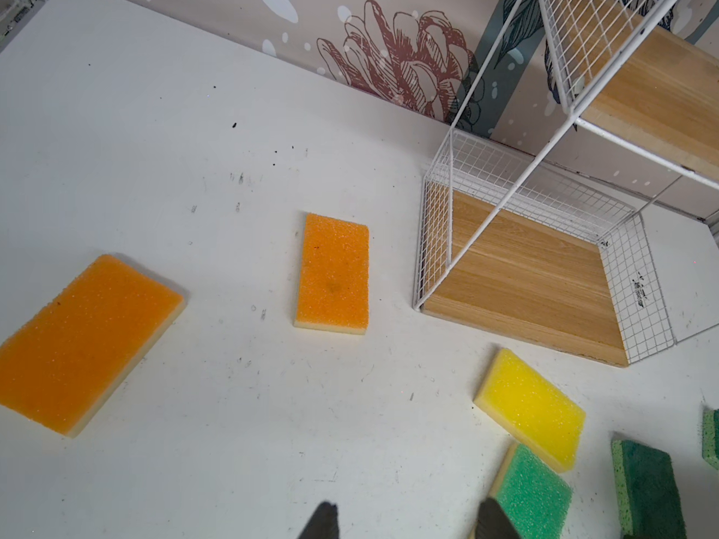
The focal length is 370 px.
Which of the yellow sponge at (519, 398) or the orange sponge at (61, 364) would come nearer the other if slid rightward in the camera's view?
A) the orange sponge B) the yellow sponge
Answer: A
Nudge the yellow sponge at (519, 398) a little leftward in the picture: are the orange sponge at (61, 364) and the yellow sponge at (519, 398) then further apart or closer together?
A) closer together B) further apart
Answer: A
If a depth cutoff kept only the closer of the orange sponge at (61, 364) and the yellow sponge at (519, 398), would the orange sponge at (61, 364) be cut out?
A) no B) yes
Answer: A
